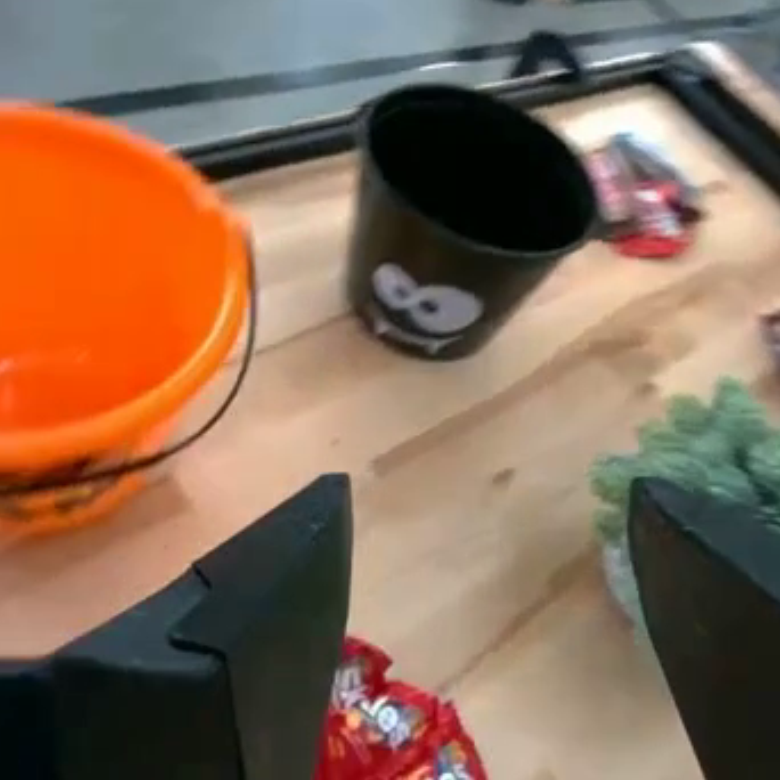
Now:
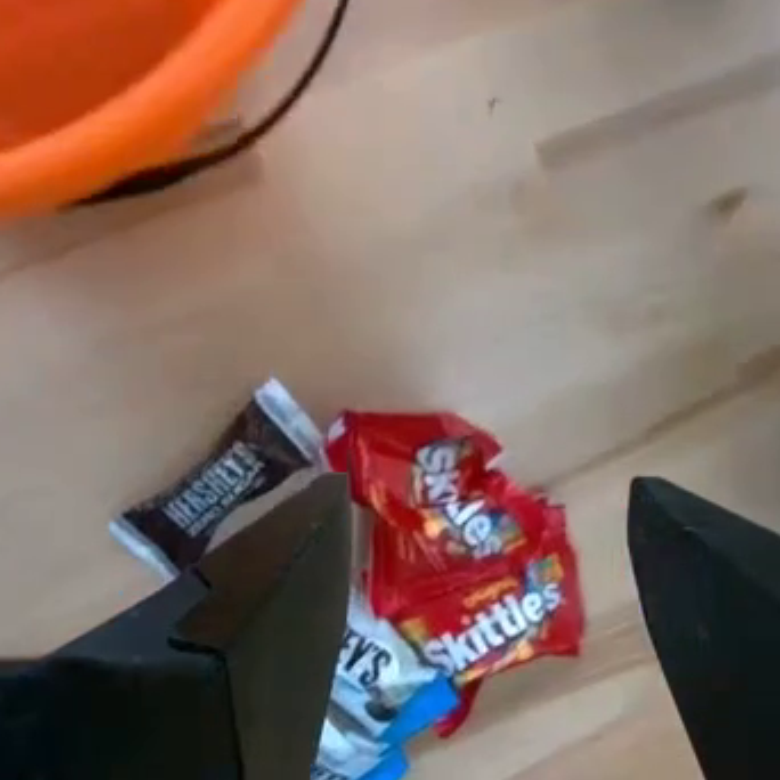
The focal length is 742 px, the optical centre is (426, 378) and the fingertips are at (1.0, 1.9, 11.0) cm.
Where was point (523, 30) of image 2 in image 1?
[343, 401]
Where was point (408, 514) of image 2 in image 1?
[332, 716]
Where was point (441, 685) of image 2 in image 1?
out of view
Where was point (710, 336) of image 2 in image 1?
[519, 562]
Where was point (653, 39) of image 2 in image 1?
[424, 394]
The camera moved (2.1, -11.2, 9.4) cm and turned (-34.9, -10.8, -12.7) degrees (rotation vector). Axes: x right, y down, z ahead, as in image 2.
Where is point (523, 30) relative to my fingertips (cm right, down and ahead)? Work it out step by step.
In image 1: (343, 401)
Lens distortion: small
Corrected for the turn = (343, 401) rotated by (34.9, 10.8, 12.7) degrees = (539, -109)
Shift in y = -109 - 30 = -139 px
Pixels from centre = -109 - 378 = -487 px
Depth = (focal length × move down - pixels from centre × move ahead) / shift = (742 × (-11.2) - (-487) × 9.4) / (-139) = (-8310.4 - (-4577.8)) / (-139) = -3732.6 / (-139) = 26.9 cm
Right of the camera = (x - centre x) × depth / focal length = (523 - 426) × 26.9 / 742 = 3.5 cm
Down from the camera = (y - centre y) × depth / focal length = (30 - 378) × 26.9 / 742 = -12.6 cm
From the fingertips = (right, down, depth) - fingertips = (3.5, -12.6, 26.9) - (1.0, 1.9, 11.0) = (2.5, -14.5, 15.9) cm
Between the fingers? no
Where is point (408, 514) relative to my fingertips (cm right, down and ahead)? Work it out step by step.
In image 1: (332, 716)
Lens distortion: small
Corrected for the turn = (332, 716) rotated by (34.9, 10.8, 12.7) degrees = (460, 232)
Shift in y = 232 - 514 = -282 px
Pixels from centre = 232 - 378 = -146 px
Depth = (focal length × move down - pixels from centre × move ahead) / shift = (742 × (-11.2) - (-146) × 9.4) / (-282) = (-8310.4 - (-1372.4)) / (-282) = -6938 / (-282) = 24.6 cm
Right of the camera = (x - centre x) × depth / focal length = (408 - 426) × 24.6 / 742 = -0.6 cm
Down from the camera = (y - centre y) × depth / focal length = (514 - 378) × 24.6 / 742 = 4.5 cm
From the fingertips = (right, down, depth) - fingertips = (-0.6, 4.5, 24.6) - (1.0, 1.9, 11.0) = (-1.6, 2.6, 13.6) cm
Between the fingers? no
